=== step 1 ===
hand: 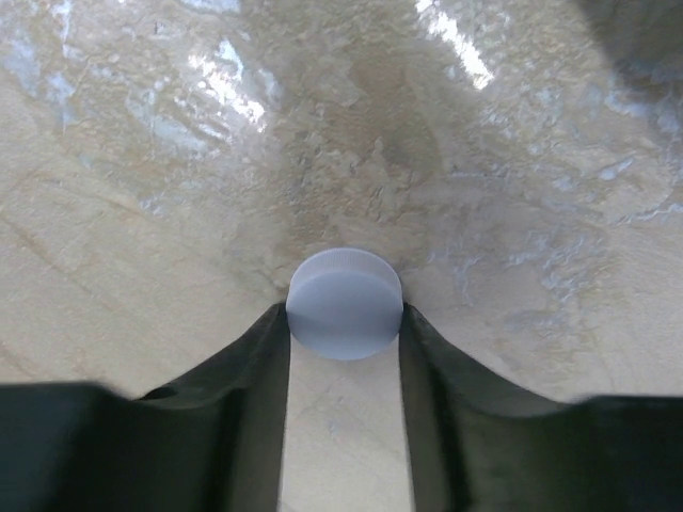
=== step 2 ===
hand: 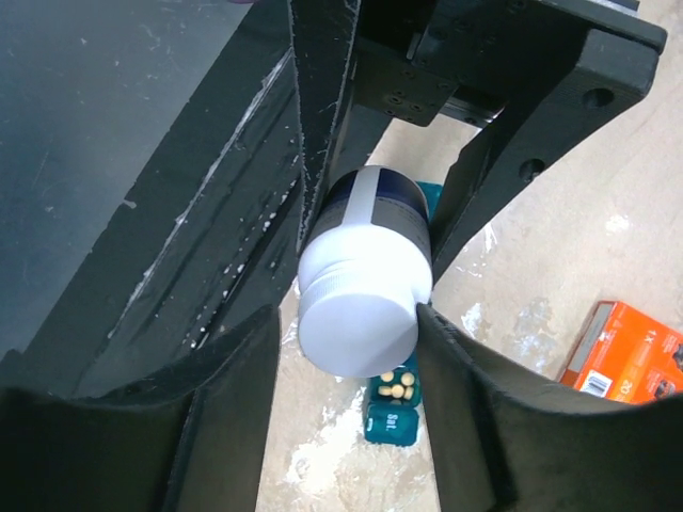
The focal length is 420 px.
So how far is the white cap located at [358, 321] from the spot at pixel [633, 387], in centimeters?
Somewhere around 29.2 cm.
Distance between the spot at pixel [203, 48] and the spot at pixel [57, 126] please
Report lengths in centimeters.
Approximately 13.4 cm.
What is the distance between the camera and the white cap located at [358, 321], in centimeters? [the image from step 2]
Somewhere near 13.2 cm.
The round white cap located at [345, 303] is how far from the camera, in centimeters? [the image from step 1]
Close to 13.3 cm.
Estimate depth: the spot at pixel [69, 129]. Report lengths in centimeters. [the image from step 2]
The depth is 33.7 cm.
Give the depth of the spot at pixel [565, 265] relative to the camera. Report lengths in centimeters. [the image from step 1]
13.9 cm or so.
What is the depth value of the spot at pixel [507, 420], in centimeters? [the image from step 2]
It's about 6.2 cm away.
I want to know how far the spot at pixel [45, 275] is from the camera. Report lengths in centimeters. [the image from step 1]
14.4 cm, roughly.
